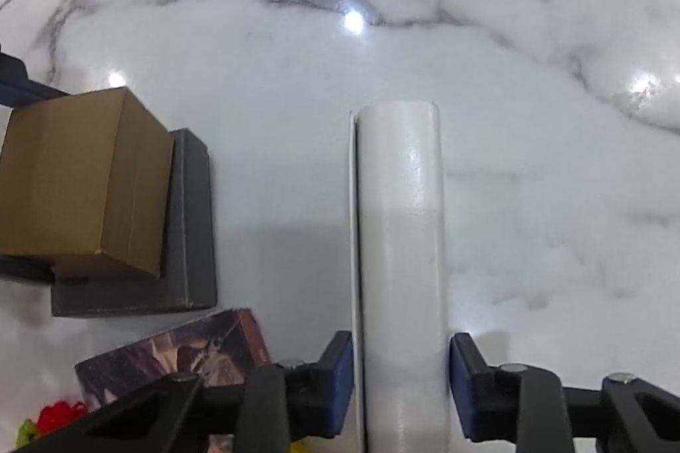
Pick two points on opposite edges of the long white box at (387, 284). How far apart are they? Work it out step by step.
Real size ≈ 2.5 cm
Opposite edges: (354, 286), (445, 283)
Apparent size = √((445 − 354)² + (286 − 283)²) = 91 px
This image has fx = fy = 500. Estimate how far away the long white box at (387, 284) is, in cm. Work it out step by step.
Depth = focal length × real size ÷ apparent size = 500 × 2.5 ÷ 91 = 13.7 cm
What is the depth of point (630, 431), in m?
0.065
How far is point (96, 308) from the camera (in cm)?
17.2
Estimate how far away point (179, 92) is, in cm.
22.4
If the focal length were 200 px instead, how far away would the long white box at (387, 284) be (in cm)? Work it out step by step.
Depth = focal length × real size ÷ apparent size = 200 × 2.5 ÷ 91 = 5.5 cm
